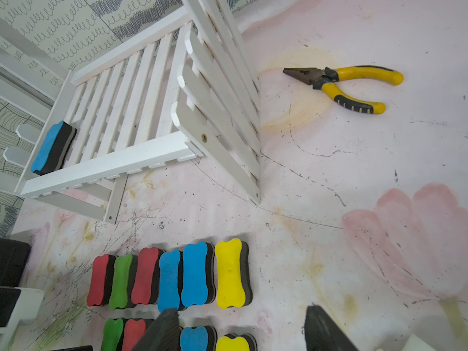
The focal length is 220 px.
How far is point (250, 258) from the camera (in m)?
0.272
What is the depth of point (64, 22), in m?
0.538
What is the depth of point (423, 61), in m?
0.265
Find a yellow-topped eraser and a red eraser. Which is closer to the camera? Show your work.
Yellow-topped eraser: pixel (232, 252), depth ~ 26.2 cm
Red eraser: pixel (99, 296), depth ~ 33.6 cm
Comparison: 26.2 < 33.6
Closer to the camera: yellow-topped eraser
